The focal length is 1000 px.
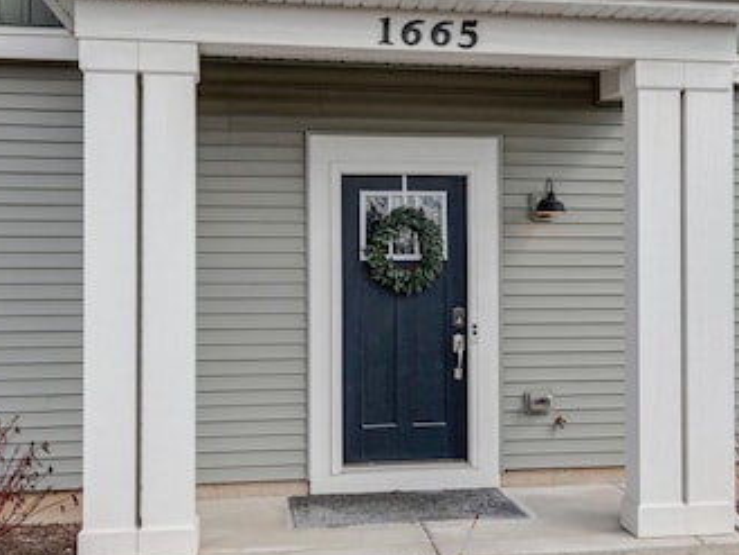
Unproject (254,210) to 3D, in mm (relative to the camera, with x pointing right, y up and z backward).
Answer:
(-718, 430, -6443)

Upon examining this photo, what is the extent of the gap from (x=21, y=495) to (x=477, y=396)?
2801 mm

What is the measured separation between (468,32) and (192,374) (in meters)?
2.23

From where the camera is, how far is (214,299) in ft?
21.2

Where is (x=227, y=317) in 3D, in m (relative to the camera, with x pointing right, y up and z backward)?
(-0.88, -0.25, -6.45)

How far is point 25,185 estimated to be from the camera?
6.32m

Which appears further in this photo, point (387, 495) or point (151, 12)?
point (387, 495)

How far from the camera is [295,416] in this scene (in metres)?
6.47

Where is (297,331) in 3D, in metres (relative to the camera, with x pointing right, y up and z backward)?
(-0.45, -0.34, -6.47)

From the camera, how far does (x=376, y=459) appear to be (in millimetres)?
6524

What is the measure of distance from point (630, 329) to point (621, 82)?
1387 mm

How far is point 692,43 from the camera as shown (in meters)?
5.21

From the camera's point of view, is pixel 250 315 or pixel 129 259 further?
pixel 250 315

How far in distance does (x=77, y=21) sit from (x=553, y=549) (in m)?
3.49

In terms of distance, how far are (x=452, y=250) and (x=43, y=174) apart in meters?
2.57

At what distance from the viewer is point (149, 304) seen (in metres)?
4.97

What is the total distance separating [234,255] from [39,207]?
119 cm

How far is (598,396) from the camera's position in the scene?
260 inches

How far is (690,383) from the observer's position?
5.20 m

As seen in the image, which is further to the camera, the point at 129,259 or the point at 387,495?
the point at 387,495

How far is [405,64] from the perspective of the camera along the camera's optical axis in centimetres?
610
